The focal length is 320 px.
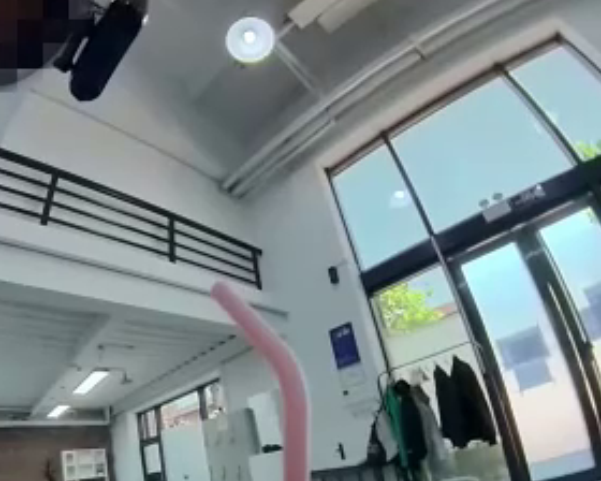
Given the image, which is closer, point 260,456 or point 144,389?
point 260,456

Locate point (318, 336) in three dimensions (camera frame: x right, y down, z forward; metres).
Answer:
(0.199, 1.015, 3.356)

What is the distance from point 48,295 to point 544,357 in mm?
4047

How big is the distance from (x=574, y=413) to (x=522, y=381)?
0.531 metres

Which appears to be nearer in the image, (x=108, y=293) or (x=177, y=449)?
(x=108, y=293)

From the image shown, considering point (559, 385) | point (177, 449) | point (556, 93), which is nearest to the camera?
point (559, 385)

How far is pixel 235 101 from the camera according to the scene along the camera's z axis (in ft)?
15.716

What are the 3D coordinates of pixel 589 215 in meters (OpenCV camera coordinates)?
(2.610, -0.383, 2.453)

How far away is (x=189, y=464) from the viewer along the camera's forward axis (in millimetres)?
3934

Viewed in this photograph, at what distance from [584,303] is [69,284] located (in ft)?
13.713

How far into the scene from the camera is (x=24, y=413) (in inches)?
171.85

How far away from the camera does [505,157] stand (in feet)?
10.350

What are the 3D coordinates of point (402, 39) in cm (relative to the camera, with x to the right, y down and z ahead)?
(124.4, -258.4, 391.3)

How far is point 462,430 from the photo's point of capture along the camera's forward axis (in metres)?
2.049

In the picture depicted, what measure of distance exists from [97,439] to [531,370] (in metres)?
7.297

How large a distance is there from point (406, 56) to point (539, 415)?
3979mm

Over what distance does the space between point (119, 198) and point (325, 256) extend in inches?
89.03

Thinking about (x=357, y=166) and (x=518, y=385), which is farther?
(x=357, y=166)

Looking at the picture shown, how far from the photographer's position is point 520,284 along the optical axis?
8.662ft

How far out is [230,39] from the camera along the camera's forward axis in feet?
10.948

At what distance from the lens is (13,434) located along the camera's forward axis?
12.974ft

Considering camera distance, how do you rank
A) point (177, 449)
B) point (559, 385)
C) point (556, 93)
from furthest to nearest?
point (177, 449) → point (556, 93) → point (559, 385)

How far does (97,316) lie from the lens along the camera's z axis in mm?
2757
